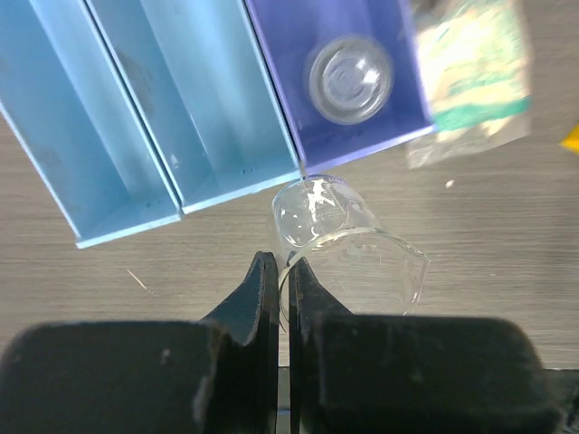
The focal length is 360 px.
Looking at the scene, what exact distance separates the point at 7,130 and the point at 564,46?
411mm

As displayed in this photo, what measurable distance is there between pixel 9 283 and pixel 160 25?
0.273 metres

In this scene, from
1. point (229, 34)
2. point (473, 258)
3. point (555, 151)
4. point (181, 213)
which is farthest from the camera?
point (473, 258)

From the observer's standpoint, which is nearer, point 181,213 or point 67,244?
point 181,213

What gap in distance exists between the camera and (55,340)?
1.29 inches

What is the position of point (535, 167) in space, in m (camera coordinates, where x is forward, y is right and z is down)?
(0.272, 0.189, -0.040)

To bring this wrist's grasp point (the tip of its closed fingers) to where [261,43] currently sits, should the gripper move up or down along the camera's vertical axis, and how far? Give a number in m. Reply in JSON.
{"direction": "up", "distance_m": 0.106}

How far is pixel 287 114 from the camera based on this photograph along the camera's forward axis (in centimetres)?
19.1

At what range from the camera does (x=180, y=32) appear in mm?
240

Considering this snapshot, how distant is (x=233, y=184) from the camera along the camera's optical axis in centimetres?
22.0

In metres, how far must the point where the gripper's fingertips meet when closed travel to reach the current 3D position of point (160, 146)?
0.105

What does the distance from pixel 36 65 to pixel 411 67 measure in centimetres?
23.0

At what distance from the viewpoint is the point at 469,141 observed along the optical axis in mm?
246

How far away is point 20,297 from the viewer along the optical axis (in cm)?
33.3

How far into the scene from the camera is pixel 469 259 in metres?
0.304

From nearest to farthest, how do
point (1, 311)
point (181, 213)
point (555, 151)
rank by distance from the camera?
point (181, 213), point (555, 151), point (1, 311)

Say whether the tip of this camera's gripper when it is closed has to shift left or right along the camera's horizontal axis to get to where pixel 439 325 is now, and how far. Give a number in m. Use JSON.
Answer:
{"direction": "right", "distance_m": 0.018}

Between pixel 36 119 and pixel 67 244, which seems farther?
pixel 67 244

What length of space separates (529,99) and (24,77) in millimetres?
336

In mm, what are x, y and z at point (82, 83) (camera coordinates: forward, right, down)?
(255, -150, -98)

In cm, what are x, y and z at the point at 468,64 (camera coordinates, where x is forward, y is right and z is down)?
(22.5, 11.4, -9.9)

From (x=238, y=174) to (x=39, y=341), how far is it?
213 millimetres

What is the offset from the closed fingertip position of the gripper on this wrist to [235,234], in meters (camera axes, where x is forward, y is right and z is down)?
(0.152, -0.043, -0.005)

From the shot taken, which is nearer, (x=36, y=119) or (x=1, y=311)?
(x=36, y=119)

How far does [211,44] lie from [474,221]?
0.799 feet

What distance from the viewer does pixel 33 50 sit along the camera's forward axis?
0.226 metres

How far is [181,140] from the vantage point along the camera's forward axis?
232 mm
